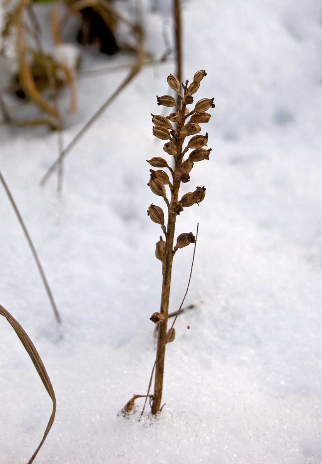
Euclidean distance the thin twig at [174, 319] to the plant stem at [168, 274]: 3.7 centimetres
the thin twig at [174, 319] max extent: 14.4 centimetres
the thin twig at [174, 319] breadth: 0.1 centimetres
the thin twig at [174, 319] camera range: 46.5 centimetres
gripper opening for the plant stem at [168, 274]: 0.5 centimetres
